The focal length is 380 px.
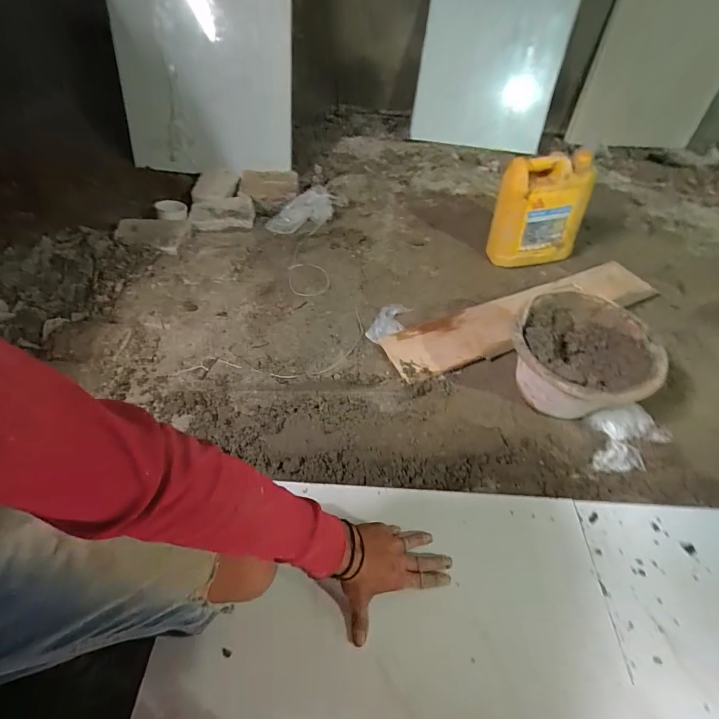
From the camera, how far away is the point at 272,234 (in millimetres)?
1122

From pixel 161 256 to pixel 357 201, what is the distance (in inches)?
26.11

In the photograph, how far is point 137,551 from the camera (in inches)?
15.40

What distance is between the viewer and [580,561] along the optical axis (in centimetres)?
54.8

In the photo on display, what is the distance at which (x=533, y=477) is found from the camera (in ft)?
2.141

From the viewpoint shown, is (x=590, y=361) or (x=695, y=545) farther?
(x=590, y=361)

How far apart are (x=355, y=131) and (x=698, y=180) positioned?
154.5 centimetres

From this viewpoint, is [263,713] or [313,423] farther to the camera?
[313,423]

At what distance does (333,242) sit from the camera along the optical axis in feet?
3.736

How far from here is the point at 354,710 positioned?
17.83 inches

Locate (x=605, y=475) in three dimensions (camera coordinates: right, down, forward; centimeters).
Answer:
(43.7, 20.6, 66.7)

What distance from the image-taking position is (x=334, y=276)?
101.4 centimetres

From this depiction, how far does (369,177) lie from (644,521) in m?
1.339

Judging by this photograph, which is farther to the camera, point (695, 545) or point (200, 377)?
point (200, 377)

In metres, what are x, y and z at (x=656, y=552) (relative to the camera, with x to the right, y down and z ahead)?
(0.455, 0.296, 0.576)

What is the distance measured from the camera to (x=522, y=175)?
905 mm

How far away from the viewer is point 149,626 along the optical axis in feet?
1.302

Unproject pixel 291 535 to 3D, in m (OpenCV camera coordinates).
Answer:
(-0.064, 0.165, 0.353)

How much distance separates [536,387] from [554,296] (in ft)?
0.629

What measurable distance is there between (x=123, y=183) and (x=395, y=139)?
1164 mm

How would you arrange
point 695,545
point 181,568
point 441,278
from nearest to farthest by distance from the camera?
1. point 181,568
2. point 695,545
3. point 441,278

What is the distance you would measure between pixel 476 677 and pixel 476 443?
1.158 feet

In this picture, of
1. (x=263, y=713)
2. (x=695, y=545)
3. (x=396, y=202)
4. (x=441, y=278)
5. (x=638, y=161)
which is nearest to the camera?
(x=263, y=713)
